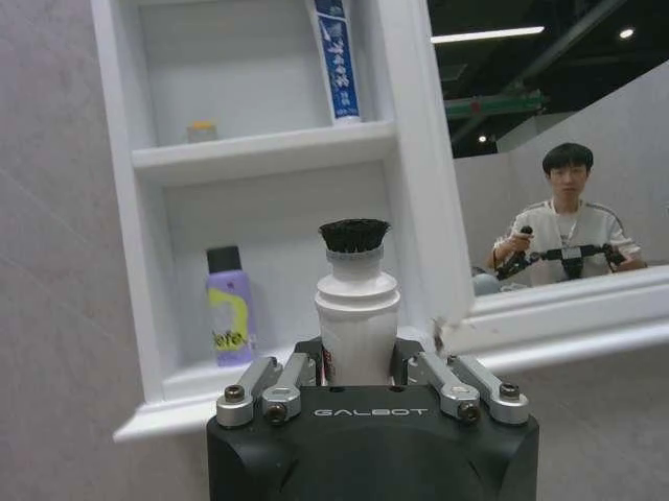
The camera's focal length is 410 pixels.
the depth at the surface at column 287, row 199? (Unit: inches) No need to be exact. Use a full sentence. The camera is separated from the surface at column 287, row 199 by 19 inches.
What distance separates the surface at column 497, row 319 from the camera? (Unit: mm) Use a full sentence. The surface at column 497, row 319 is at a depth of 394 millimeters.
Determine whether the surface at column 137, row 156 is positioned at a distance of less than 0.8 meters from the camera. Yes.
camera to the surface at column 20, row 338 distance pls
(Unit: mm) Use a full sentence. The z-distance from the camera to the surface at column 20, row 338 is 467 millimeters.
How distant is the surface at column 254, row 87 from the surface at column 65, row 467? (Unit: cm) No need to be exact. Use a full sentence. Taking depth into account, the surface at column 65, row 467 and the surface at column 254, row 87 are 49 centimeters apart.
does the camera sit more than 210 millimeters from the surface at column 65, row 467 Yes.
